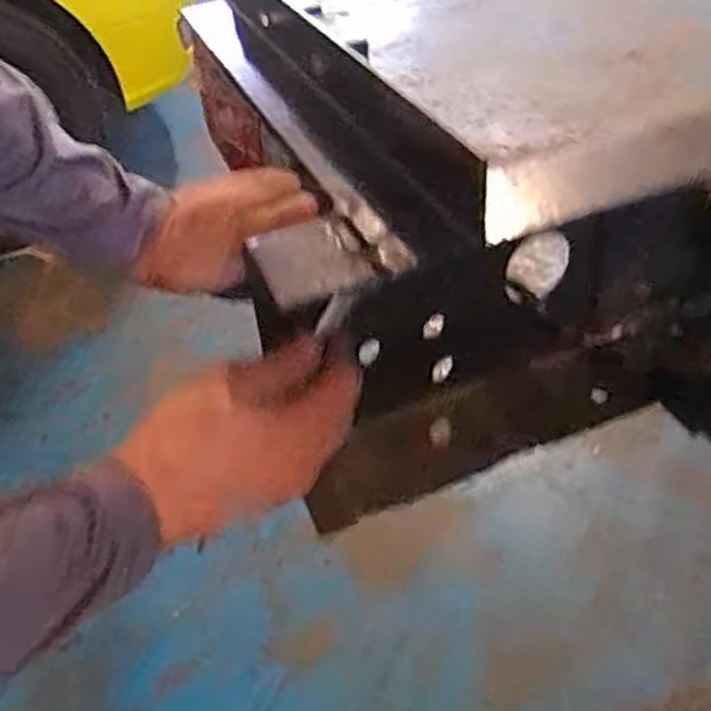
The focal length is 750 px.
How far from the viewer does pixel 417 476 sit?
18.59 inches

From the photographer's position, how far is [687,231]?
41.4cm

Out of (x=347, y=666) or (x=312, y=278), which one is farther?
(x=347, y=666)

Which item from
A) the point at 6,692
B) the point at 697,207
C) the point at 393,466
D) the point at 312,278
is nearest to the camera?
the point at 312,278

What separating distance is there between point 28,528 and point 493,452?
279mm

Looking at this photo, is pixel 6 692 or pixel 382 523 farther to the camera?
pixel 382 523

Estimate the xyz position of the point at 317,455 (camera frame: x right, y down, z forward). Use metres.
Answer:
(-0.020, 0.050, 0.391)

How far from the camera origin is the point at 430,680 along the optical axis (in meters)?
1.105

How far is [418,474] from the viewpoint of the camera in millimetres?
474

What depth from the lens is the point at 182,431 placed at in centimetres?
35.1

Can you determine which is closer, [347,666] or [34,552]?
[34,552]

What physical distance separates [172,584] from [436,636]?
0.404 metres

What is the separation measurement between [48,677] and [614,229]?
1.013m

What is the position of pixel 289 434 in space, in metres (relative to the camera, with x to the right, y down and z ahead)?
(-0.033, 0.038, 0.378)

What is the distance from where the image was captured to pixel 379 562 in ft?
4.215

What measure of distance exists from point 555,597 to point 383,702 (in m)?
0.326

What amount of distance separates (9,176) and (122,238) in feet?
0.199

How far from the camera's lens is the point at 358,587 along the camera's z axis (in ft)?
3.959

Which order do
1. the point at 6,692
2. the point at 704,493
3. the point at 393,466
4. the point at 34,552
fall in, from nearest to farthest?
the point at 34,552, the point at 393,466, the point at 6,692, the point at 704,493

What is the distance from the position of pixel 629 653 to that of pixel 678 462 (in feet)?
1.070

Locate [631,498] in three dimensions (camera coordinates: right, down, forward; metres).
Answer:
(0.464, 0.236, 1.310)

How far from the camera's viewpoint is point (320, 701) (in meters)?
1.108

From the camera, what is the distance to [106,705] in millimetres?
1096
